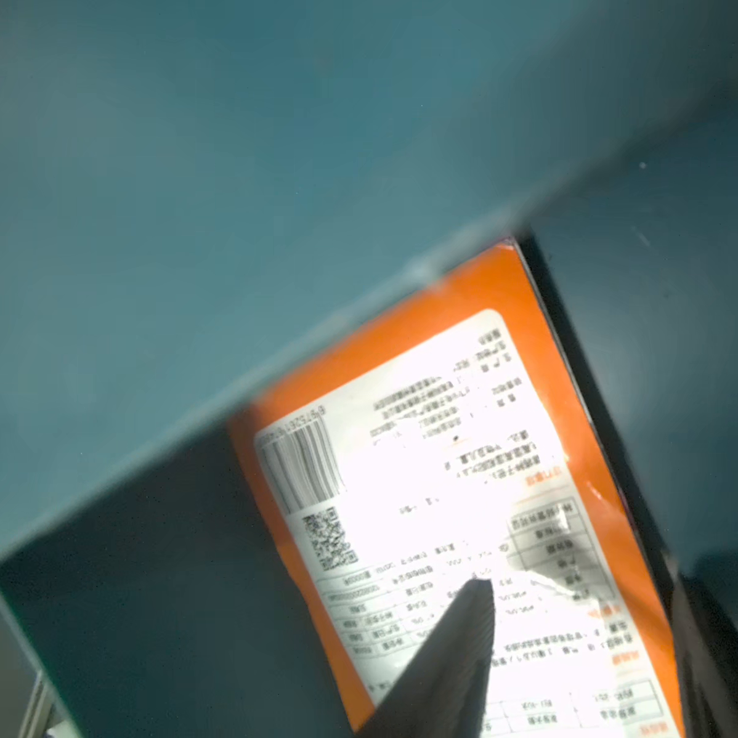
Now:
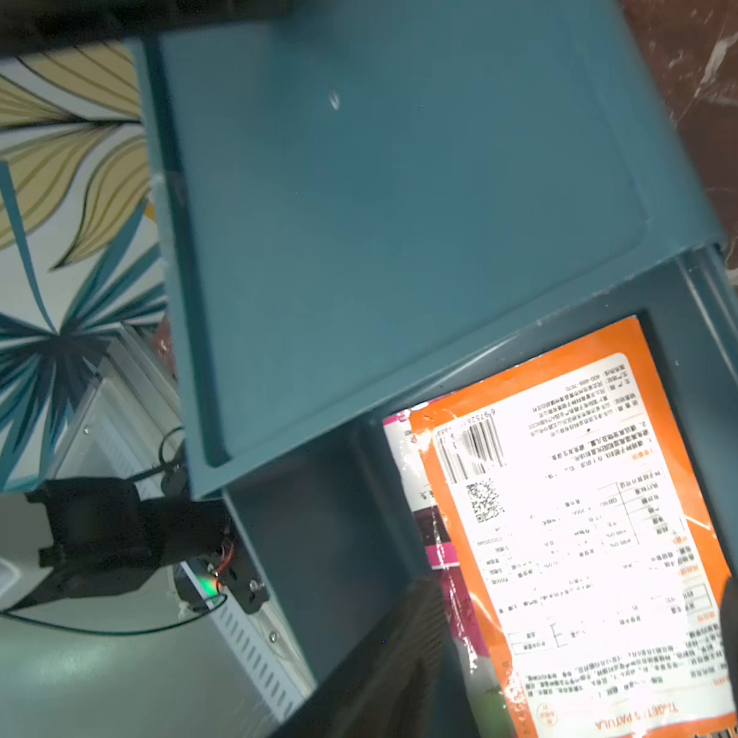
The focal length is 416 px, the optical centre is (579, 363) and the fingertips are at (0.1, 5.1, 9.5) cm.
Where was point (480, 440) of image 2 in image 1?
[310, 453]
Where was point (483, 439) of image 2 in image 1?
[314, 451]
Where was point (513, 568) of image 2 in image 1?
[376, 636]
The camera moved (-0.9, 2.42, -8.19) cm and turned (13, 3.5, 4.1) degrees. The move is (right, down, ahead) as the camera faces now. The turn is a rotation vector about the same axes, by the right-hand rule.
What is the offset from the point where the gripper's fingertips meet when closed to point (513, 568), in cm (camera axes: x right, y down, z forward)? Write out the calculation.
Same point in image 1: (376, 636)
Lens distortion: small
With the camera's turn undone = (376, 636) rotated by (-13, -3.5, -4.1) degrees = (323, 833)
Parallax in y = 833 - 568 = 265 px
Pixels from centre = 833 - 363 = 470 px
Depth = (focal length · move down - pixels from centre · move ahead) / parallax = (416 · 2.42 - 470 · (-8.19)) / 265 = (1006.72 - (-3849.3)) / 265 = 4856.02 / 265 = 18.3 cm
Right of the camera ≈ -2.9 cm
Down from the camera ≈ 8.5 cm
From the fingertips = (right, down, depth) - fingertips = (-2.9, 8.5, 18.3) - (0.1, 5.1, 9.5) = (-3.0, 3.4, 8.8) cm
Between the fingers? no
